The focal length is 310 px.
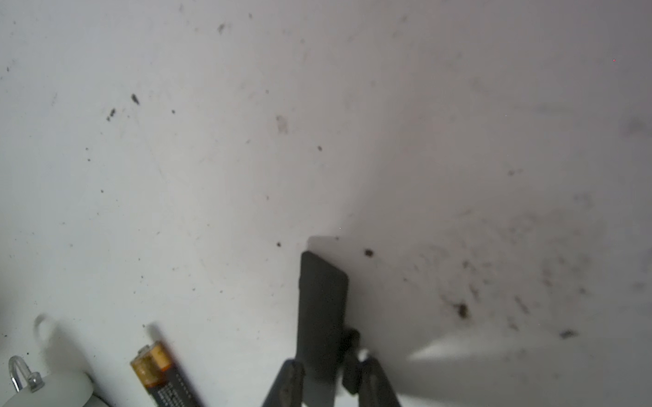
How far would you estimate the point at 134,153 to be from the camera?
116 mm

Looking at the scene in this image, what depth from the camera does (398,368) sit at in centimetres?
9.1

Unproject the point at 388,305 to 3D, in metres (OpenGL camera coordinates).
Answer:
(0.017, -0.026, -0.086)

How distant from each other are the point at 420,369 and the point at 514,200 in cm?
5.2

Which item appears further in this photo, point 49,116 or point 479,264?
point 49,116

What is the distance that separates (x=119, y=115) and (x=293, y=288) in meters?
0.086

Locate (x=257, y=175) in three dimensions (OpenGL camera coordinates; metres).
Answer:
(-0.020, 0.008, -0.092)

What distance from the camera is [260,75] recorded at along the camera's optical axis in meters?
0.080

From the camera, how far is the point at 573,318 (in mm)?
66

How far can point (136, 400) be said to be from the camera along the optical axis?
192mm

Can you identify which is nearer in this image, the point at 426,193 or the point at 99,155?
the point at 426,193

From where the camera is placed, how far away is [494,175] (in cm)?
6.4

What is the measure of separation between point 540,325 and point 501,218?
0.99 inches

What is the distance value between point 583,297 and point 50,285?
0.270 meters

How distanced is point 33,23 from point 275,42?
11.6 centimetres

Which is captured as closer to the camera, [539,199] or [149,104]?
[539,199]

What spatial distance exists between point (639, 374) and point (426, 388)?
4.6cm

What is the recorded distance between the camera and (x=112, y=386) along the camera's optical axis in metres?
0.204

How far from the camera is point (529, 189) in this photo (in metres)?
0.061

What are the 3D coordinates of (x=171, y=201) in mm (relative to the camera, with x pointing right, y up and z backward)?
(-57, 1, -114)

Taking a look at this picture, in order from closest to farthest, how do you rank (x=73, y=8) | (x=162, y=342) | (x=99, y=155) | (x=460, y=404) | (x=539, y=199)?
(x=539, y=199), (x=460, y=404), (x=73, y=8), (x=99, y=155), (x=162, y=342)

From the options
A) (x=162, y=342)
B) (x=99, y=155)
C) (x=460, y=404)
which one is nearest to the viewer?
(x=460, y=404)

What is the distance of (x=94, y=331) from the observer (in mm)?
188
